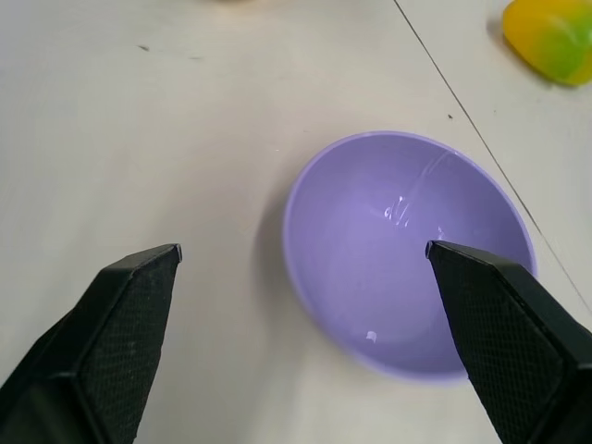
**Question:** What distance separates the spot at pixel x=252, y=385 from the spot at pixel x=99, y=423? I need it in centimetres. Answer in a sentence.
**Answer:** The straight-line distance between the spot at pixel x=252, y=385 and the spot at pixel x=99, y=423 is 13.2 cm.

**Question:** What's the depth of the spot at pixel x=431, y=192 in this frame? I need it in centimetres. Answer in a sentence.
**Answer:** Judging by eye, the spot at pixel x=431, y=192 is 23.0 cm from the camera.

**Question:** Give me the difference in range between the spot at pixel x=506, y=107 and the spot at pixel x=252, y=385, the first being farther. I need it in centimetres. Answer in a sentence.
**Answer:** Along the optical axis, the spot at pixel x=506, y=107 is offset behind the spot at pixel x=252, y=385 by 12.8 cm.

